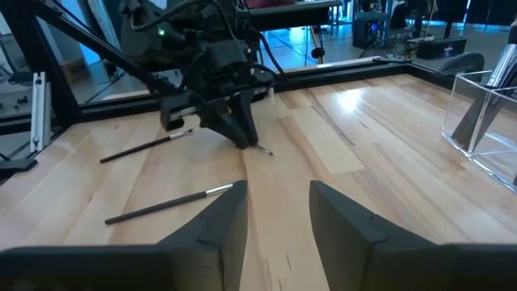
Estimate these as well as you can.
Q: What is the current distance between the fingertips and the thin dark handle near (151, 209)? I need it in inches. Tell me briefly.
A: Something like 8.3in.
